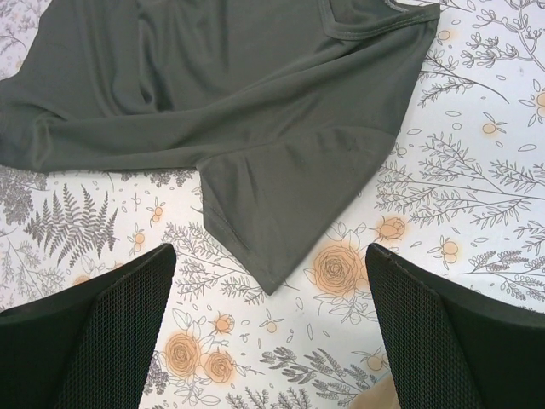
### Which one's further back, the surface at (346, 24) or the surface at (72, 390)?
surface at (346, 24)

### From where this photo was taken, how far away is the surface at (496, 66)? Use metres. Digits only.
0.259

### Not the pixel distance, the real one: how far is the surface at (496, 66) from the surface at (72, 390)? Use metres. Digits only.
0.326

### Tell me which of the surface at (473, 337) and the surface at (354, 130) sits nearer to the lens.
surface at (473, 337)

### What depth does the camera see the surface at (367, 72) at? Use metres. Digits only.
0.297

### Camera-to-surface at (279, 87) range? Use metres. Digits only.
0.317

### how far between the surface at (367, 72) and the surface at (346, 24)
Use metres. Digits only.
0.054

